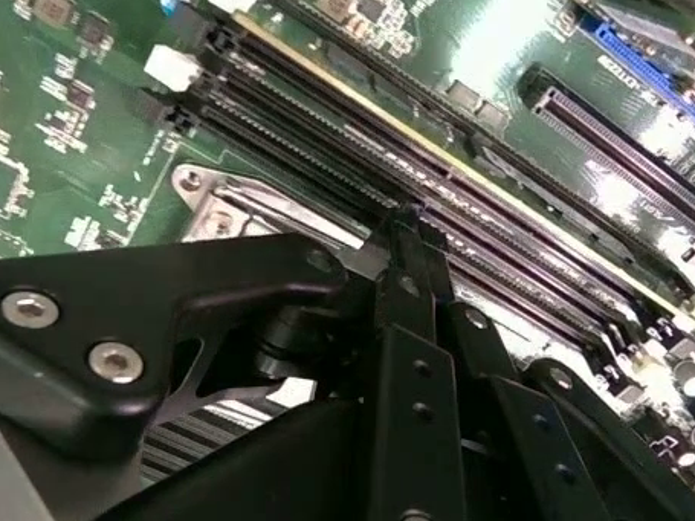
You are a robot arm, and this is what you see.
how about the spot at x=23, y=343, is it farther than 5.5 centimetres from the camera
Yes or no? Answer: yes
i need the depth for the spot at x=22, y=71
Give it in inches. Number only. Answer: 5.7
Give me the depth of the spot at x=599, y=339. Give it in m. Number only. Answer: 0.178
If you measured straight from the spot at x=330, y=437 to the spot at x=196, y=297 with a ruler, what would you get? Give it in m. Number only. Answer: 0.029
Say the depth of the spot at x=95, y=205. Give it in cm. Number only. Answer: 16.3
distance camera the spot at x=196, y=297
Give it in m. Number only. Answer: 0.090
